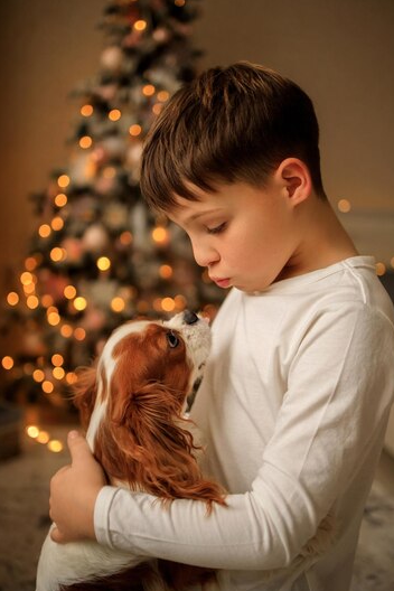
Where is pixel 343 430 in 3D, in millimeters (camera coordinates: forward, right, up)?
(760, 194, -179)

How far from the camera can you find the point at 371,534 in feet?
6.50

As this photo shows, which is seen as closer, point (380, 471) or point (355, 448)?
point (355, 448)

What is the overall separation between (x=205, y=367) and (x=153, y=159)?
373 mm

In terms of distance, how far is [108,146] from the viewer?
2666 millimetres

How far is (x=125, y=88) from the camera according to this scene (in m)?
2.67

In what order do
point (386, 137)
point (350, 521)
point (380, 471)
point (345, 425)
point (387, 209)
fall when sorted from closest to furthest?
point (345, 425), point (350, 521), point (380, 471), point (386, 137), point (387, 209)

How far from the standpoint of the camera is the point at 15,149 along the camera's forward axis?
321 cm

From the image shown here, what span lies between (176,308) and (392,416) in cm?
114

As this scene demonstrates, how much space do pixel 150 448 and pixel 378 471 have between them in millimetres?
1812

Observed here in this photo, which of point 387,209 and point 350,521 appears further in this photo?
point 387,209

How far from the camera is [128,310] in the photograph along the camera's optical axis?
2685 mm

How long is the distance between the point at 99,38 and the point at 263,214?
2622 mm

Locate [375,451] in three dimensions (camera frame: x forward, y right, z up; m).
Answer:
(0.88, 0.27, -0.24)

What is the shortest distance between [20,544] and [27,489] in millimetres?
377

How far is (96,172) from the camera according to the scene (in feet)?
8.91

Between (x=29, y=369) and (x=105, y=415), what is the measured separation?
6.87 feet

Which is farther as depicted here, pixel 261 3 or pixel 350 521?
pixel 261 3

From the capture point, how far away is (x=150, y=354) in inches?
38.2

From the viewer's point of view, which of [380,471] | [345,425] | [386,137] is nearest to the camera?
[345,425]

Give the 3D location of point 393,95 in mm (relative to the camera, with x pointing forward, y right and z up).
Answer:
(2266, 778, 791)

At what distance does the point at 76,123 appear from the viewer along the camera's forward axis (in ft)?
8.98

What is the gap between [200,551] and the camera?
0.76 m
